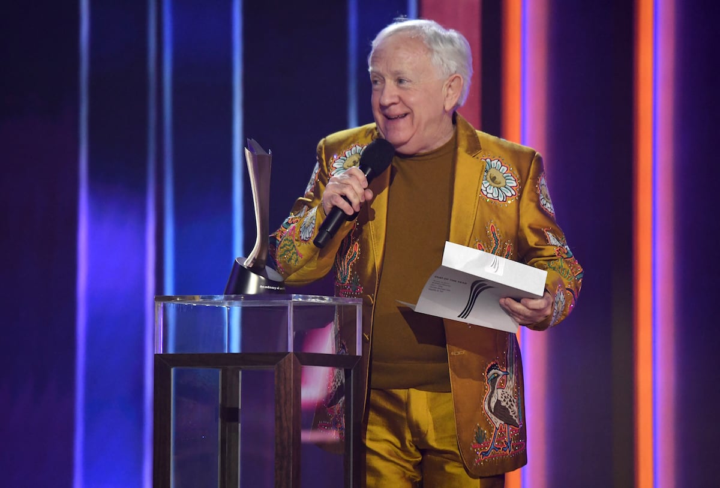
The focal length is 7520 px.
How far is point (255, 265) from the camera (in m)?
14.700
